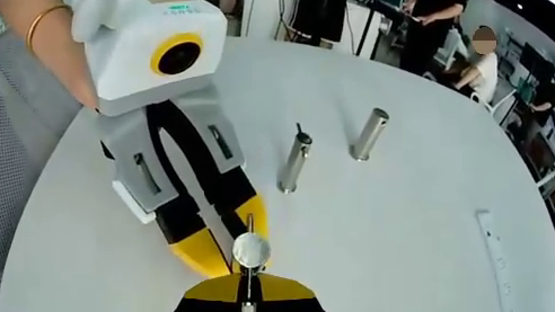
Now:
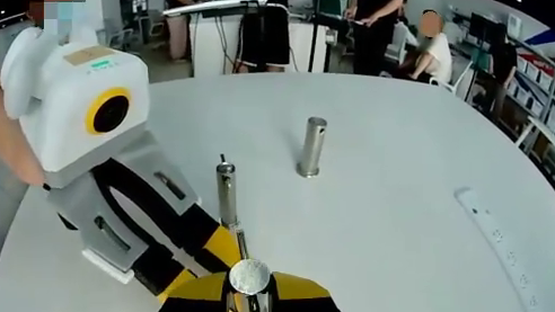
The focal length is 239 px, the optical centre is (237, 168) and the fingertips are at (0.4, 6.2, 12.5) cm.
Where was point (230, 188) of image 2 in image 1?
[304, 158]
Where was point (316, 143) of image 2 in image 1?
[374, 132]
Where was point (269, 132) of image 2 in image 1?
[326, 109]
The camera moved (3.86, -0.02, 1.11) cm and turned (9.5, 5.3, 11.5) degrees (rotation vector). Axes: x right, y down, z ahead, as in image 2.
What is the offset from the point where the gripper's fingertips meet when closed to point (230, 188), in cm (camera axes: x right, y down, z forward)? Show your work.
Same point in image 1: (304, 158)
Lens distortion: small
Without the rotation = (304, 158) rotated by (-9.5, -5.3, -11.5) degrees = (282, 187)
Shift in x = 282 − 230 = 52 px
Pixels from centre = 282 − 237 = 45 px
Depth = (focal length × move right − pixels from centre × move ahead) / shift = (239 × 3.86 − 45 × 1.11) / 52 = (922.54 − 49.95) / 52 = 872.59 / 52 = 16.8 cm
Right of the camera = (x − centre x) × depth / focal length = (230 − 237) × 16.8 / 239 = -0.5 cm
Down from the camera = (y − centre y) × depth / focal length = (188 − 168) × 16.8 / 239 = 1.4 cm
Offset = (right, down, depth) − fingertips = (-0.5, 1.4, 16.8) − (0.4, 6.2, 12.5) = (-0.9, -4.8, 4.3) cm
Between the fingers? no
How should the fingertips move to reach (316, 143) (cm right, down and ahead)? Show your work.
Same point in image 1: (374, 132)
Lens distortion: too large to triangulate
Depth ≈ 22.8 cm
Right of the camera ≈ 7.9 cm
Down from the camera ≈ -2.5 cm
Offset = (right, down, depth) − fingertips = (7.9, -2.5, 22.8) − (0.4, 6.2, 12.5) = (7.5, -8.7, 10.3) cm
Between the fingers? no
